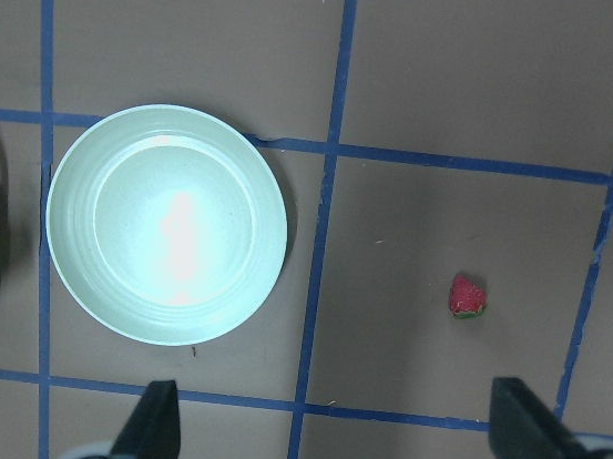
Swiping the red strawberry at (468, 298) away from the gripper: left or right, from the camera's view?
right
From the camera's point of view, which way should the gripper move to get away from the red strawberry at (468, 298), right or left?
left
